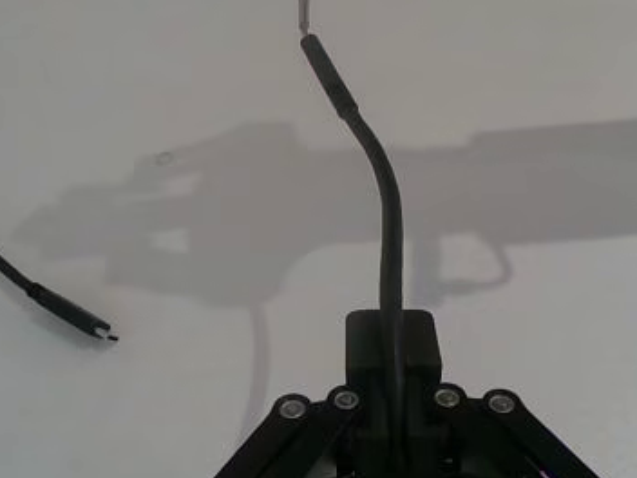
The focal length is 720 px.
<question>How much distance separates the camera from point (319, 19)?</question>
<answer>about 41.5 centimeters</answer>
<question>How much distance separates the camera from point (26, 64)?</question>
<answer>about 39.5 centimeters</answer>
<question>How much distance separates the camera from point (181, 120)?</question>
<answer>about 35.8 centimeters</answer>
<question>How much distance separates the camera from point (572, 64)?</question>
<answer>about 36.4 centimeters</answer>
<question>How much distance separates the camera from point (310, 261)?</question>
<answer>about 29.5 centimeters</answer>
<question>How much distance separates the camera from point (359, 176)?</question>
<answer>about 32.5 centimeters</answer>
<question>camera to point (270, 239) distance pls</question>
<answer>about 30.3 centimeters</answer>
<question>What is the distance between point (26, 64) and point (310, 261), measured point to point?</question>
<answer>about 21.1 centimeters</answer>
